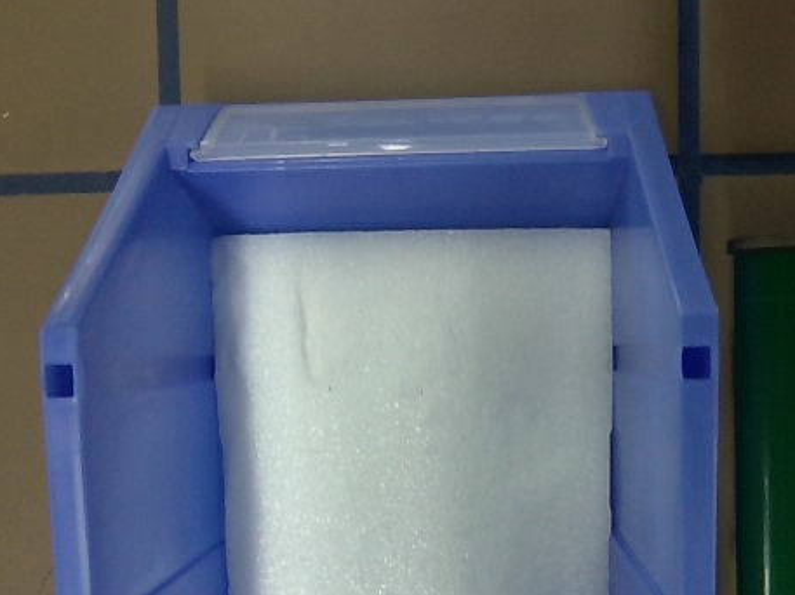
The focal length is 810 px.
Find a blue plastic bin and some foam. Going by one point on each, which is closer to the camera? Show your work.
Blue plastic bin: pixel (129, 401), depth ≈ 27.7 cm
Foam: pixel (416, 378), depth ≈ 35.0 cm
Comparison: 27.7 < 35.0
Closer: blue plastic bin
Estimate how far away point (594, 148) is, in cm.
31.0
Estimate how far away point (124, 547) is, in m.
0.270
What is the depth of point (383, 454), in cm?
35.1
